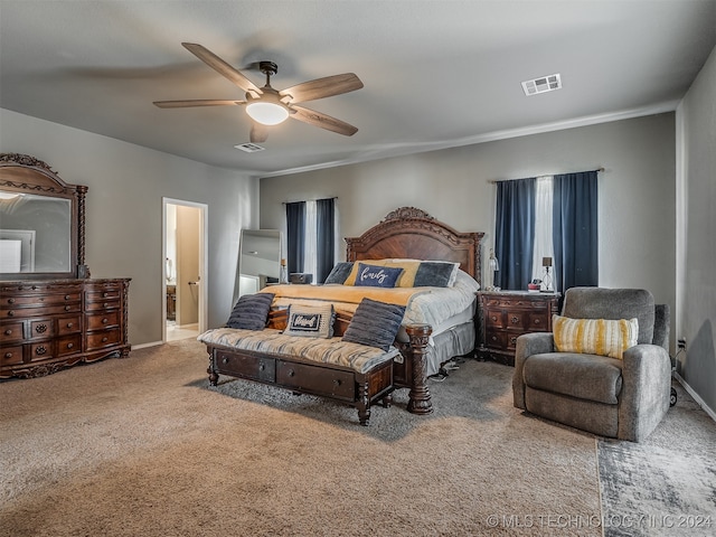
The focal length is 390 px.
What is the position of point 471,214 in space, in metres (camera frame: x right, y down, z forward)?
(1.53, -0.73, 5.28)

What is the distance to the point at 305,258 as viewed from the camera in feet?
22.2

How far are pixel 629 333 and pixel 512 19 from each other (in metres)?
2.30

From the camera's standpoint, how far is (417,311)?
3.43 m

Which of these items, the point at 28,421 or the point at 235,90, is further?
the point at 235,90

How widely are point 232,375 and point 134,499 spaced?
1.60m

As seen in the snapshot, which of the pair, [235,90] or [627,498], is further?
[235,90]

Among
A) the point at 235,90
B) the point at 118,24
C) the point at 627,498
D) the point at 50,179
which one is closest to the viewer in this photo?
the point at 627,498

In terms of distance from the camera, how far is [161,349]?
5.30 m

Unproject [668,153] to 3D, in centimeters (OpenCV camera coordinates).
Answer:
(324, -120, 410)

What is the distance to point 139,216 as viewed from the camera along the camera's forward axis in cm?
543

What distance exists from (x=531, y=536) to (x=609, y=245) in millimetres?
3725

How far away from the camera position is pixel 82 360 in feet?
14.5

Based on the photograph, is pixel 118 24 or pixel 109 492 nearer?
pixel 109 492

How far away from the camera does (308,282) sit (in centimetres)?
652

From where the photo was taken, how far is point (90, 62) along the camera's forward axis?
316 cm

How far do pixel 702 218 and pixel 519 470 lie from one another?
2.67 m

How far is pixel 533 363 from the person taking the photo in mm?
2812

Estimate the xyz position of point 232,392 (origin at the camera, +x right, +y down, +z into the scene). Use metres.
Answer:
(-1.12, 1.10, 3.50)

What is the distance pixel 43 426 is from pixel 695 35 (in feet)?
17.6

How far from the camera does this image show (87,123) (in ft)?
15.0

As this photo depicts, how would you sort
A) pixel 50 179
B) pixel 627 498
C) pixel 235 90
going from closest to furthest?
pixel 627 498 → pixel 235 90 → pixel 50 179

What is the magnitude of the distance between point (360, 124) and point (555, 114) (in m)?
2.16
